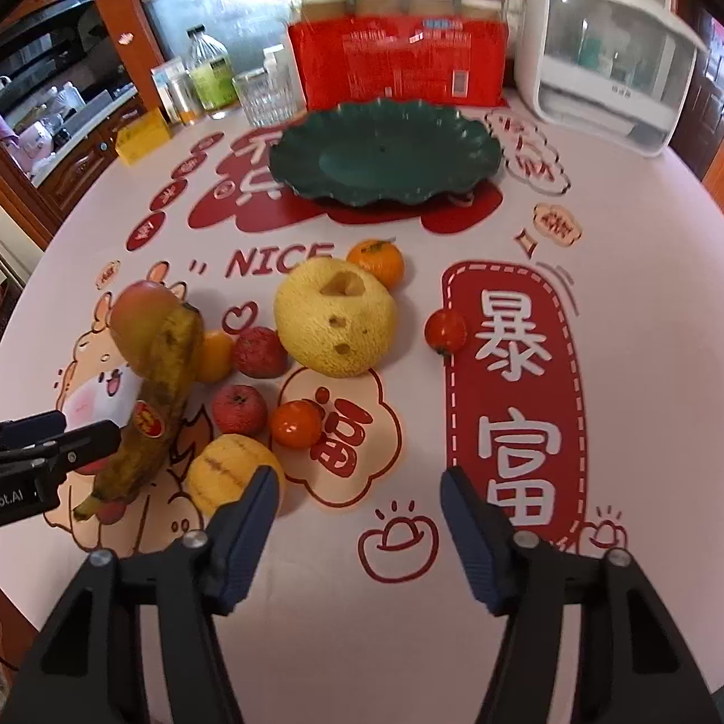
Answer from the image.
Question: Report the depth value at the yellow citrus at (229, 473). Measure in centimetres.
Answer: The depth is 14.7cm.

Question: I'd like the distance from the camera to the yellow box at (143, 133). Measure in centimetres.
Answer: Roughly 38.5cm from the viewpoint.

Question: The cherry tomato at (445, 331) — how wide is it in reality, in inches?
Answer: My estimate is 1.1in.

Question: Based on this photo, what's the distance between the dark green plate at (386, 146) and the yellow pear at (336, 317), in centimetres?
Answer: Around 26.5cm, point to point.

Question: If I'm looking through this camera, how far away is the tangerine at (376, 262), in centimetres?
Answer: Roughly 20.6cm from the viewpoint.

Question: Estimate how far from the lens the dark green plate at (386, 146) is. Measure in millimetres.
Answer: It's roughly 301mm from the lens.

